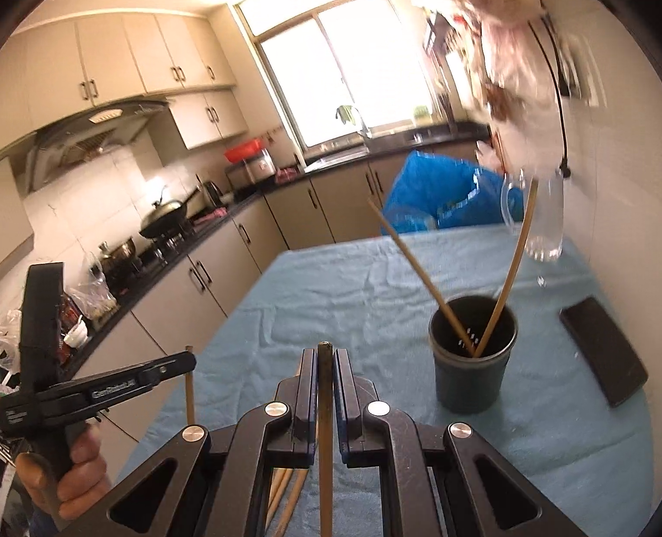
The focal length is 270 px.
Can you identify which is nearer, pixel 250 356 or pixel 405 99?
pixel 250 356

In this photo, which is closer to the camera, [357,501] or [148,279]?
[357,501]

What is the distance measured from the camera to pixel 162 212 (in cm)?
117.5

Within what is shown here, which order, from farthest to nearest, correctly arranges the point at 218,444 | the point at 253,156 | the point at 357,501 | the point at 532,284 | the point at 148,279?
the point at 253,156 > the point at 148,279 > the point at 532,284 > the point at 357,501 > the point at 218,444

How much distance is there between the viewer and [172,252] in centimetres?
113.6

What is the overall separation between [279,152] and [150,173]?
1057mm

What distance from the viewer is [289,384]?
9.0cm

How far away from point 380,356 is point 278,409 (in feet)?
0.923

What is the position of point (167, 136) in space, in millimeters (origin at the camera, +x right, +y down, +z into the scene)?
(-1076, -912, 1379)

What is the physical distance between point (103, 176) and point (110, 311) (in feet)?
3.134

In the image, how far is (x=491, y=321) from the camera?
206mm

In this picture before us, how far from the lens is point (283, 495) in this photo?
198 millimetres

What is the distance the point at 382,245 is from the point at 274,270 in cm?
27.4

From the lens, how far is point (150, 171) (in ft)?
4.733

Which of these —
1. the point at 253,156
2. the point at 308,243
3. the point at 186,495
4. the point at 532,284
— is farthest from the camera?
the point at 308,243

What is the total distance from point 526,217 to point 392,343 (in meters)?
0.235

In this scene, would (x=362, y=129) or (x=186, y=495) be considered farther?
(x=362, y=129)

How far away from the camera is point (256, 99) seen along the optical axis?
1.827m

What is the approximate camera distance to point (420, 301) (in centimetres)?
39.4

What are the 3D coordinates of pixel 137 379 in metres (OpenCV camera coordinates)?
(-0.119, 0.066, 0.121)

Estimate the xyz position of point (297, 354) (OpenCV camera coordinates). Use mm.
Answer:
(-50, 129, 384)

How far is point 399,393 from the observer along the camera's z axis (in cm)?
27.6

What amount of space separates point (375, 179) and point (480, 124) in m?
0.749
